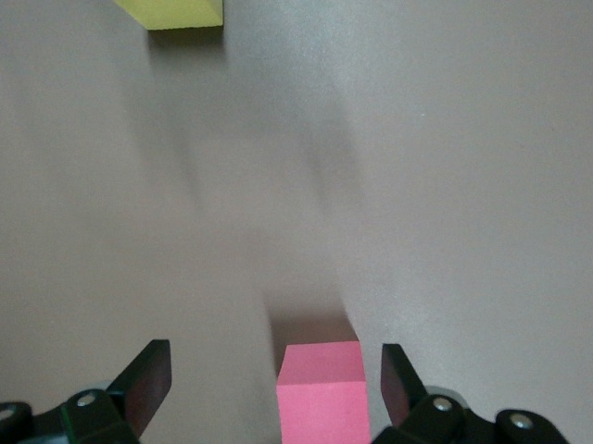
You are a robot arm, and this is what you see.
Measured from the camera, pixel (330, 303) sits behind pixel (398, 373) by 162 millimetres.
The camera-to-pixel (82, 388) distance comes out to 314 millimetres.
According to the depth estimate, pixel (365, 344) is 290 millimetres from the camera.
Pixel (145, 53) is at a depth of 273 millimetres.
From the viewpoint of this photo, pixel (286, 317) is 292 millimetres away.
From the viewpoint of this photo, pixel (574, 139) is 257 millimetres away.
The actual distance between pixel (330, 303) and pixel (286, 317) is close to 37 millimetres.
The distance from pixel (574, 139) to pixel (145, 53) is 325 millimetres.
